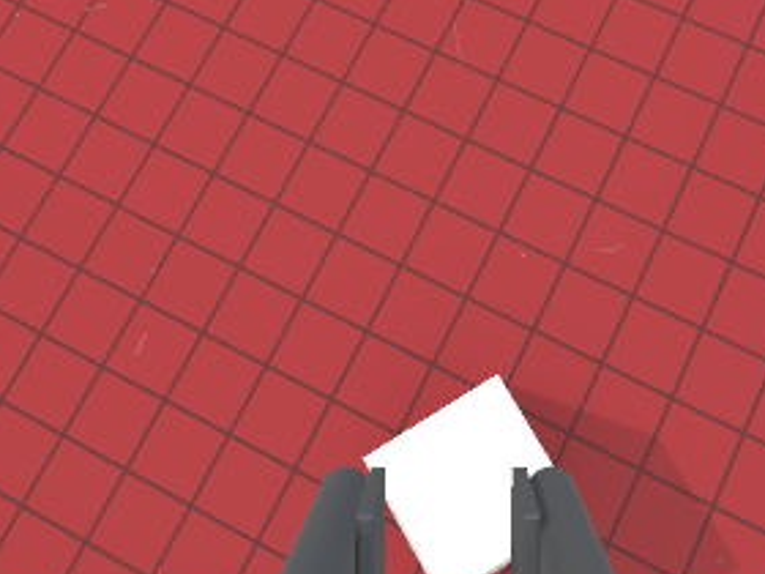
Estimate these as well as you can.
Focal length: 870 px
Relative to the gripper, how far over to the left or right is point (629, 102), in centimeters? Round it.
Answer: Right 5 centimeters.
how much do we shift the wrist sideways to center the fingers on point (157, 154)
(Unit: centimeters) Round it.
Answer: Left 8 centimeters.
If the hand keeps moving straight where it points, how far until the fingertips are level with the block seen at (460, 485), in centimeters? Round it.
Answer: 4 centimeters.
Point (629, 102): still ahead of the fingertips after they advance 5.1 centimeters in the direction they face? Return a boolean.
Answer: True
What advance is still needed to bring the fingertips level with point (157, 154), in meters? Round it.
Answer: 0.09 meters.
